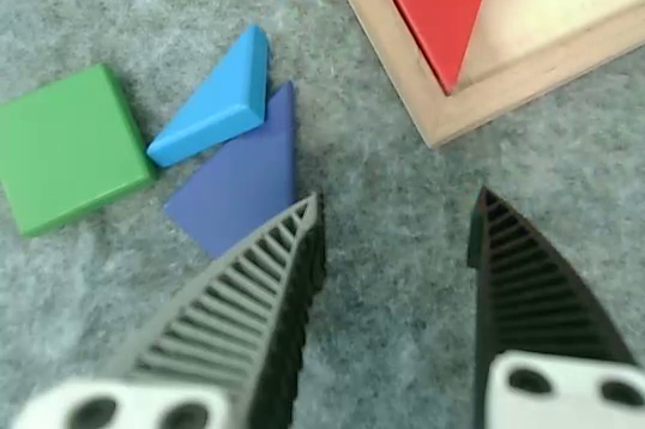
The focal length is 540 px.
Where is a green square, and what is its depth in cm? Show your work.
Position in the image: (73, 156)
Endpoints: (40, 89), (91, 208)
Apparent size = √((91 - 40)² + (208 - 89)²) = 129 px
Real size ≈ 3.4 cm
Distance from the camera = focal length × real size / apparent size = 540 × 3.4 / 129 = 14.2 cm
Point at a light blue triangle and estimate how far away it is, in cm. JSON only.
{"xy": [228, 106], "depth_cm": 13.9}
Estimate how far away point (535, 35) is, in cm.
16.9
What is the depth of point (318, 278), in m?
0.123
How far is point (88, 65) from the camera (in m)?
0.155
